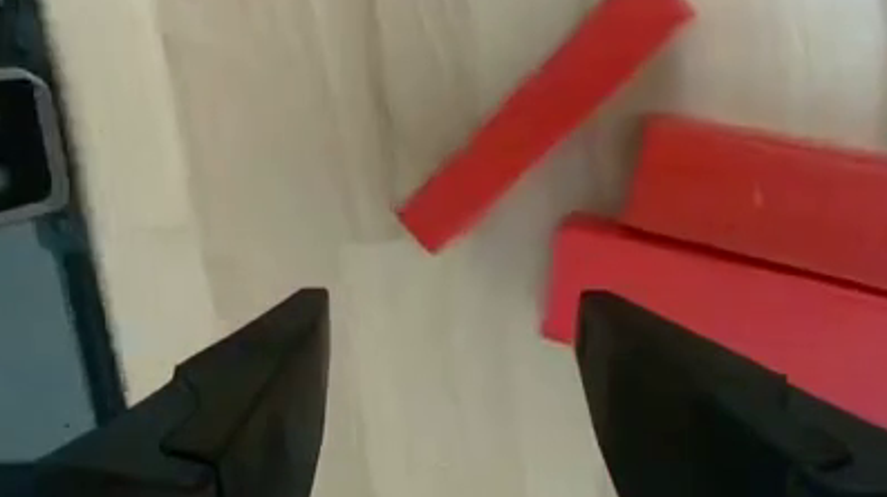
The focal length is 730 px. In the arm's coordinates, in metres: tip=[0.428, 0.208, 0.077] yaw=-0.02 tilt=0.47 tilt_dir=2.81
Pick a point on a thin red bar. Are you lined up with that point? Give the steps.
Thin red bar: pixel (545, 113)
Where the gripper would land: (571, 207)
Error right in the picture ≈ -0.003 m
Error up in the picture ≈ 0.025 m
Picture right, in the arm's axes = (cos(yaw), sin(yaw)) = (cos(-0.02), sin(-0.02)) = (1.000, -0.020)
Picture up, in the arm's axes = (-sin(yaw), cos(yaw)) = (0.020, 1.000)
Move = error right × picture right + error up × picture up = -0.003 × (1.000, -0.020) + 0.025 × (0.020, 1.000) = (-0.003, 0.025) m
New position = tip + move = (0.428, 0.208) + (-0.003, 0.025) = (0.425, 0.233) m
Length of the move = √((-0.003)² + 0.025²) = 0.025 m
Lined up (within 0.02 m)? 0.025 ≥ 0.02, so no
